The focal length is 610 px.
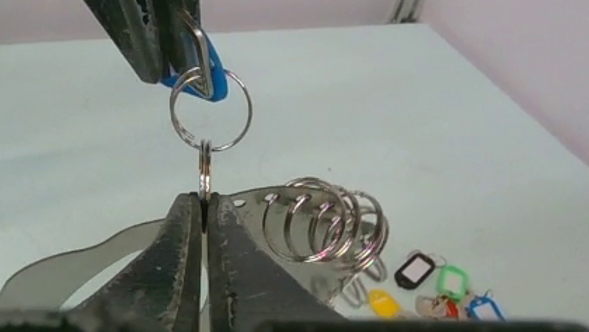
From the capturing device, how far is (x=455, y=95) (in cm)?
81.0

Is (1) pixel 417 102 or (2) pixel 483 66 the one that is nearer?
(1) pixel 417 102

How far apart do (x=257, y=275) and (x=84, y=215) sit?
0.46 m

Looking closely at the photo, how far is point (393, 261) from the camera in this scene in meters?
0.56

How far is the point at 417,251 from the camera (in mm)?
581

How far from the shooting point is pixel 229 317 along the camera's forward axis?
2.97 inches

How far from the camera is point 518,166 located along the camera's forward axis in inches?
28.65

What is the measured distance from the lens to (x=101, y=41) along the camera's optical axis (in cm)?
71.3

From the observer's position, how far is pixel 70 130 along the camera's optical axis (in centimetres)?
58.5

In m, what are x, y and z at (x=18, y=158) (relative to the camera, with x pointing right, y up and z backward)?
(-0.260, 0.006, -0.539)

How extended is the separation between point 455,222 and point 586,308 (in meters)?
0.13

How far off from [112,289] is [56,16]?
74.7 centimetres

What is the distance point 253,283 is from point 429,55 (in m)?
0.83

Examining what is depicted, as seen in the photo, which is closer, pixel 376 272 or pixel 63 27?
pixel 376 272

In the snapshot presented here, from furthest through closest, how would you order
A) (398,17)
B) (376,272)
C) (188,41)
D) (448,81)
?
(398,17), (448,81), (376,272), (188,41)

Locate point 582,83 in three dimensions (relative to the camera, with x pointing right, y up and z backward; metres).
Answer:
(0.336, 0.099, -0.760)

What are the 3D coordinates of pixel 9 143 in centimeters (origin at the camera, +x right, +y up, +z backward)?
(-27.5, 2.1, -55.0)

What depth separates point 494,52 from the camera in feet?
2.83

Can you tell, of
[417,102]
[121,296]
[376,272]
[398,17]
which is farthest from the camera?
[398,17]

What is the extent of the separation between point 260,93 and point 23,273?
354 millimetres

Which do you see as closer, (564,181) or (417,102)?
(564,181)

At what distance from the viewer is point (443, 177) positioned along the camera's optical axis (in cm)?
67.6

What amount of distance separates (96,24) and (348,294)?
0.50 metres
